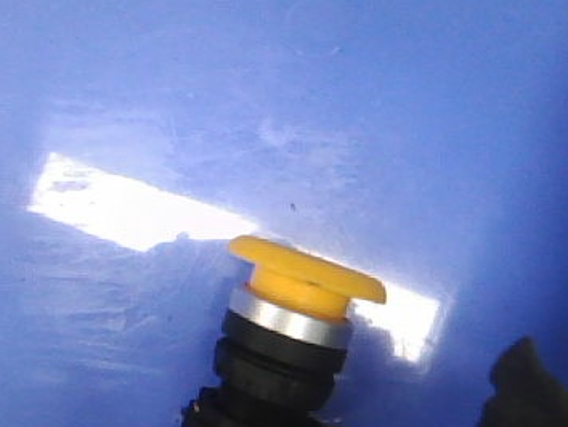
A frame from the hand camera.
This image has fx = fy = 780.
Input: Please report the distance between the lens and point x=32, y=241. (in centimetres) Reply in plain English.
Output: 20.0 centimetres or so.
Input: Find the real distance, not the image one, between point x=348, y=403 and point x=32, y=241. (in centimetres) Reply in plain English.
Output: roughly 9.2 centimetres
Input: Range to point x=241, y=304, in centimetres? Reply in plain English.
Output: Estimated at 17.4 centimetres.
Input: If I'm looking through this camera, how far away is point x=424, y=172, in centimetres? Reply in plain English.
Output: It's about 20.7 centimetres away.
Input: Tell me the distance from the viewpoint to point x=89, y=260. (in centimetres) Reply in plain English.
Output: Point x=89, y=260 sits about 20.0 centimetres away.
Input: Please estimate how far point x=129, y=196 lies from point x=40, y=180. (in centimetres) Reply in plain English.
Output: About 2.4 centimetres, straight-line.
Input: Range to point x=348, y=403, in centimetres? Reply in plain English.
Output: Point x=348, y=403 sits about 20.2 centimetres away.
